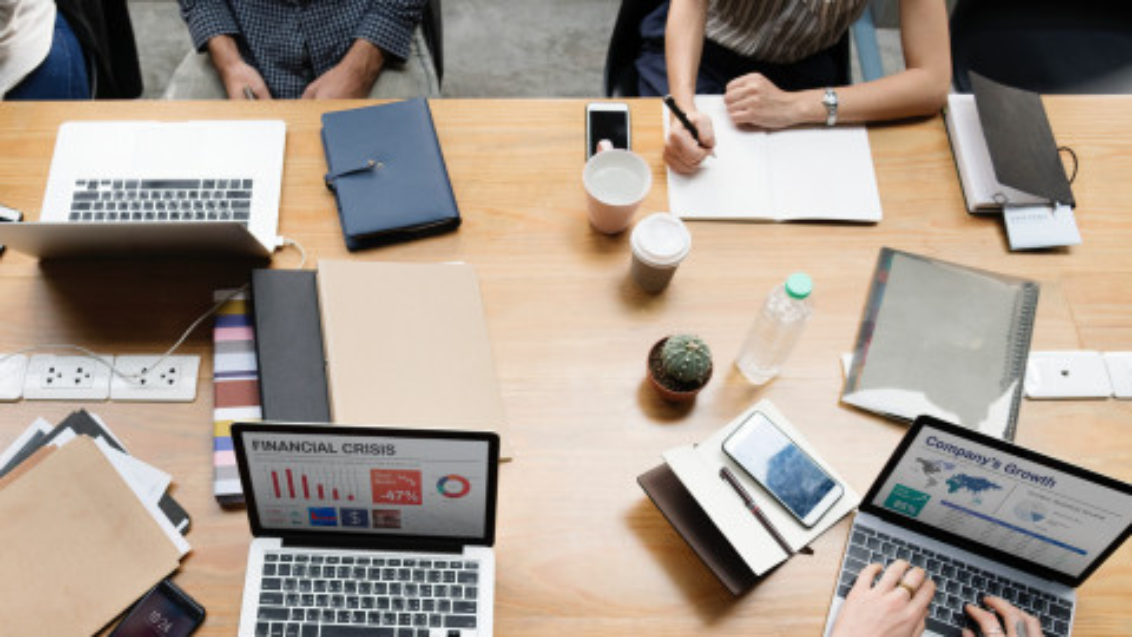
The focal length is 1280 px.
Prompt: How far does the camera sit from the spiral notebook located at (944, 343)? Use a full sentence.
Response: The spiral notebook located at (944, 343) lies at roughly 1.77 m from the camera.

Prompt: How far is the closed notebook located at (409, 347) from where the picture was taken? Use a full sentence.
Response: The range from the camera to the closed notebook located at (409, 347) is 1.68 m.

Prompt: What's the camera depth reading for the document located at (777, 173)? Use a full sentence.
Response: Looking through the camera, the document located at (777, 173) is about 1.89 m away.

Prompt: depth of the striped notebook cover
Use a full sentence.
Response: The camera is separated from the striped notebook cover by 1.68 m.

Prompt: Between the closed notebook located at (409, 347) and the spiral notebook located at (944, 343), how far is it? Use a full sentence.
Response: In the real scene, the spiral notebook located at (944, 343) and the closed notebook located at (409, 347) are separated by 0.73 m, point to point.

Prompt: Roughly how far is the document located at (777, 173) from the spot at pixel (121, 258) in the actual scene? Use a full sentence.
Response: The real-world distance between the document located at (777, 173) and the spot at pixel (121, 258) is approximately 0.94 m.

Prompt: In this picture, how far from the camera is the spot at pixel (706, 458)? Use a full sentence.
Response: The spot at pixel (706, 458) has a depth from the camera of 1.64 m.

